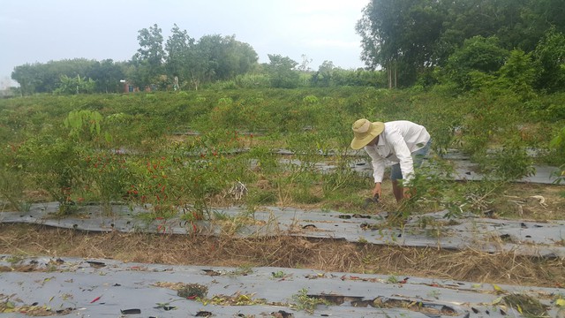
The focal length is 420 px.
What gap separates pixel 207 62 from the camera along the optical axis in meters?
37.3

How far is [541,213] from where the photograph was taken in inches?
170

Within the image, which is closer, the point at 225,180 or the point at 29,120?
the point at 225,180

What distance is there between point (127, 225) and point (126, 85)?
38.7 meters

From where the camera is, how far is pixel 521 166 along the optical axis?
4605mm

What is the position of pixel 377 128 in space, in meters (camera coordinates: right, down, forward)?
(0.88, -0.28, 3.90)

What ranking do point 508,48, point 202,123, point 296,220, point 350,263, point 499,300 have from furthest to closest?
1. point 508,48
2. point 202,123
3. point 296,220
4. point 350,263
5. point 499,300

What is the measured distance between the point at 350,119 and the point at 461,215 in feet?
13.3

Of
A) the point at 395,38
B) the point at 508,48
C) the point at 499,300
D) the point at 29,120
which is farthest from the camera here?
the point at 395,38

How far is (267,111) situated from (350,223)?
271 inches

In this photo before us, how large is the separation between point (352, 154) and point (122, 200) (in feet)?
11.3

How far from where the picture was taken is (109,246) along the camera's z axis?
3.96m

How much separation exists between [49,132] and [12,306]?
5.04 metres

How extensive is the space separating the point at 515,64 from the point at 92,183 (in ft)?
39.6

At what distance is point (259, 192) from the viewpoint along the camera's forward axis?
198 inches

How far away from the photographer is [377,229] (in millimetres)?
3814

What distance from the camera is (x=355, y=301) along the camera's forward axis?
2740 millimetres

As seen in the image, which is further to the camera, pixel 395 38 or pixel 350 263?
pixel 395 38

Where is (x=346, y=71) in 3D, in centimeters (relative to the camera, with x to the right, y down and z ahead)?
(490, -665, 3212)

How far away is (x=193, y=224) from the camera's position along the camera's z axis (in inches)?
151

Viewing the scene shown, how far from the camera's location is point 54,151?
392 centimetres

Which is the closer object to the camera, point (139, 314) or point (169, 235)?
point (139, 314)

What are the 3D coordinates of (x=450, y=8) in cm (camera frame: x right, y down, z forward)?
(955, -854, 2384)
